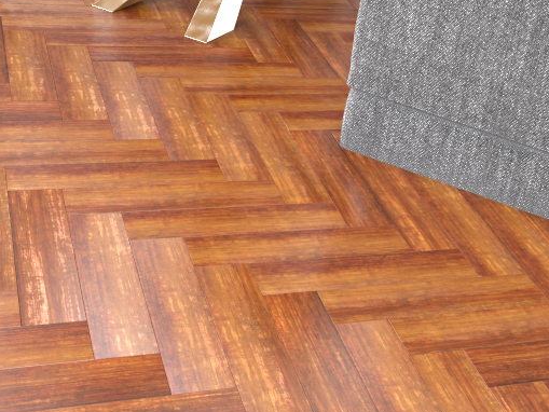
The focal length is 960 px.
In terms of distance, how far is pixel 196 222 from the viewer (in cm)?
250

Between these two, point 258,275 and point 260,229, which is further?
point 260,229

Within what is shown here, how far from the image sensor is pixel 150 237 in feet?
7.93

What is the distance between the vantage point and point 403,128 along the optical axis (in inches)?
111

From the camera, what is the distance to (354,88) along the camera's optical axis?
113 inches

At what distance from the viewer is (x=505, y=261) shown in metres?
2.48

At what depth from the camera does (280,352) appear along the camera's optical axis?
6.80 ft

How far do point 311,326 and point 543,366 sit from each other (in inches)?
21.1

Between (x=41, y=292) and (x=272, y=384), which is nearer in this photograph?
(x=272, y=384)

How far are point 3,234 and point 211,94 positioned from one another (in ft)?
3.41

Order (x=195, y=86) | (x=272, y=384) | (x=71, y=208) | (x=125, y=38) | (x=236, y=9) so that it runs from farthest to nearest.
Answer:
(x=236, y=9) > (x=125, y=38) > (x=195, y=86) > (x=71, y=208) > (x=272, y=384)

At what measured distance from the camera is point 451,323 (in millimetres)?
2221

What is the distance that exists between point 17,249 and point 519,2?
141 cm

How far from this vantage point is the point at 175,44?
3.53 metres

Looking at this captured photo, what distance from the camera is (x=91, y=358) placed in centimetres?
200

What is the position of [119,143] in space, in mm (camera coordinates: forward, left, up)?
(2829, 445, 177)

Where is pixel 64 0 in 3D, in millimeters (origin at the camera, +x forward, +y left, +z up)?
(3789, 794, 778)

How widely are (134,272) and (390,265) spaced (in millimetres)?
637

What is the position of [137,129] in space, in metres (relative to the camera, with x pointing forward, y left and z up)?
(2.92, 0.40, 0.22)

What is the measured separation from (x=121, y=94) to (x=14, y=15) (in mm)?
732

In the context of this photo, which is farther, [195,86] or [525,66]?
[195,86]

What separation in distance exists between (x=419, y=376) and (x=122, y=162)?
3.69 ft

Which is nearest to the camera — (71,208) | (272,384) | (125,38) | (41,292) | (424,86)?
(272,384)
